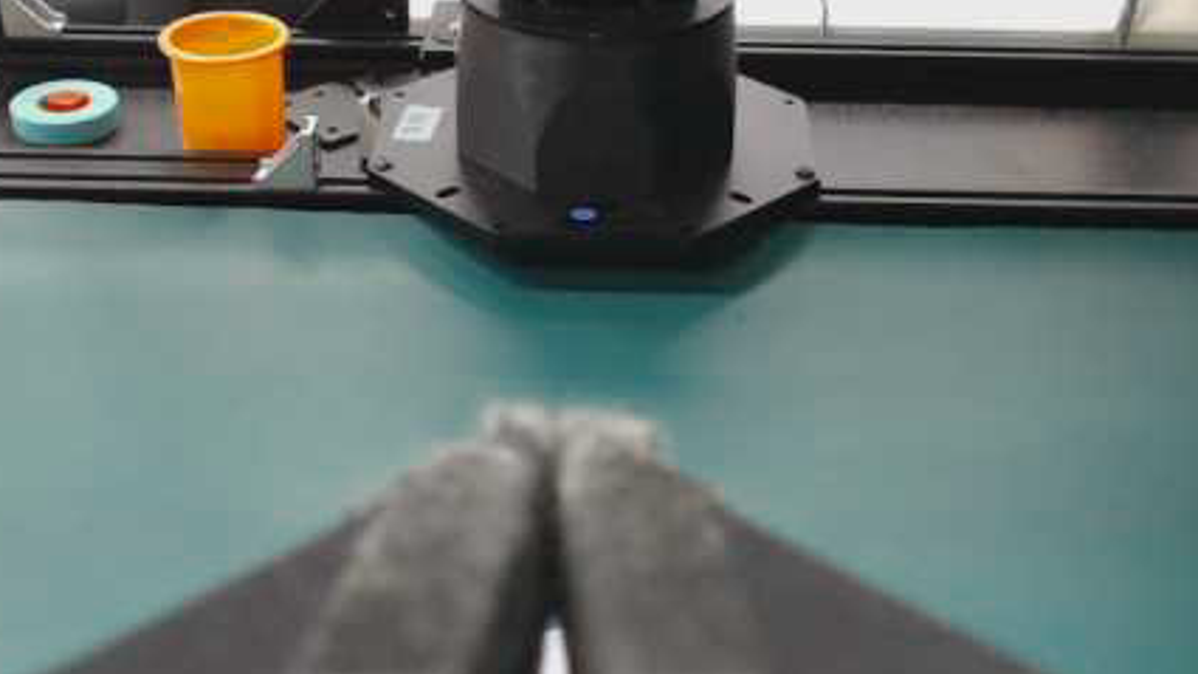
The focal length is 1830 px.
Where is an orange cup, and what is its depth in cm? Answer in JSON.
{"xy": [226, 77], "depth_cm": 86.5}
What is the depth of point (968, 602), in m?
0.600
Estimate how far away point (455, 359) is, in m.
0.727
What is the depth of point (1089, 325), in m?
0.762
